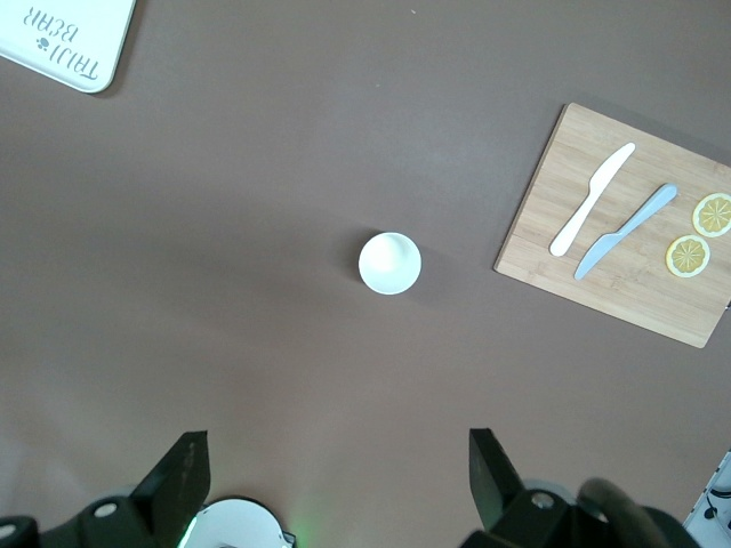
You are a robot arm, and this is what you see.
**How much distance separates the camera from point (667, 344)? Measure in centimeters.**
64.1 centimetres

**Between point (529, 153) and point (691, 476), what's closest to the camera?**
point (529, 153)

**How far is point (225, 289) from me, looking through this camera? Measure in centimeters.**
62.9 centimetres

